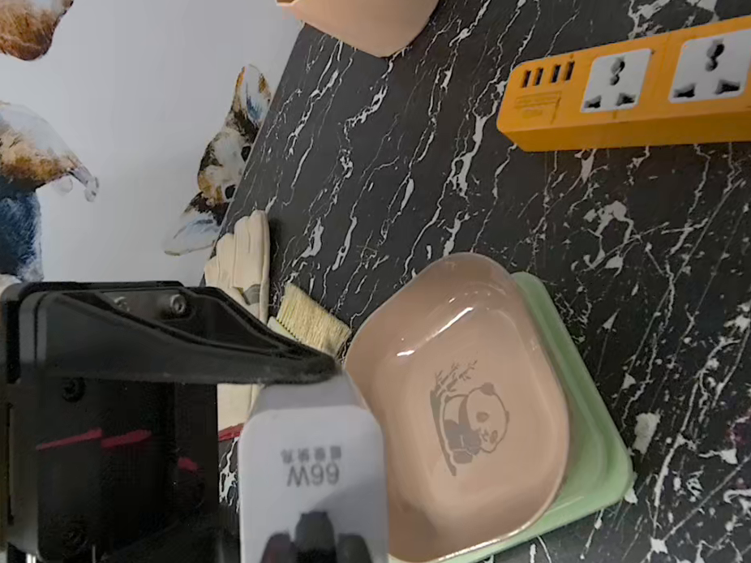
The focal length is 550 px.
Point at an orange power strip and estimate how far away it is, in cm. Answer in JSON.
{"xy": [690, 86], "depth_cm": 28.1}
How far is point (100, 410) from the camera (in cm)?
15.5
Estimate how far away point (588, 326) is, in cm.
31.8
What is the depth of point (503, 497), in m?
0.282
